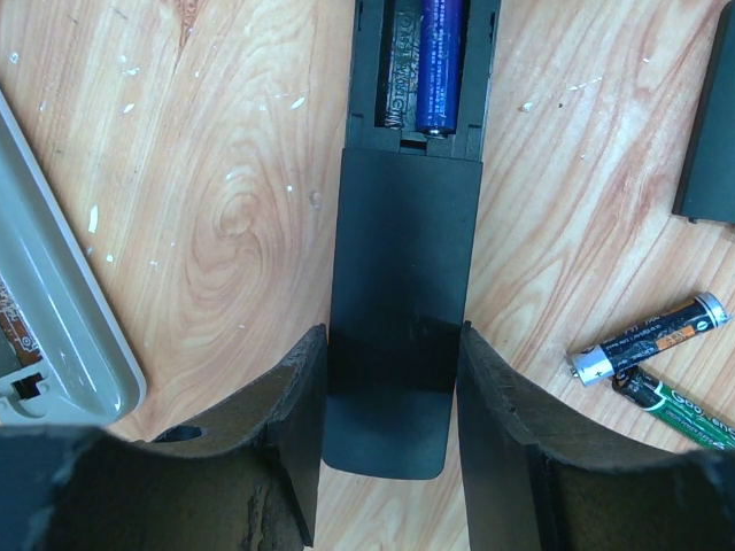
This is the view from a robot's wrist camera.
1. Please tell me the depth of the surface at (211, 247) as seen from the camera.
The surface at (211, 247) sits about 16.1 cm away.
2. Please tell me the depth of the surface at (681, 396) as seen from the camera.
The surface at (681, 396) sits about 13.4 cm away.
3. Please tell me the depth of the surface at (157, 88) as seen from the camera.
The surface at (157, 88) sits about 15.4 cm away.
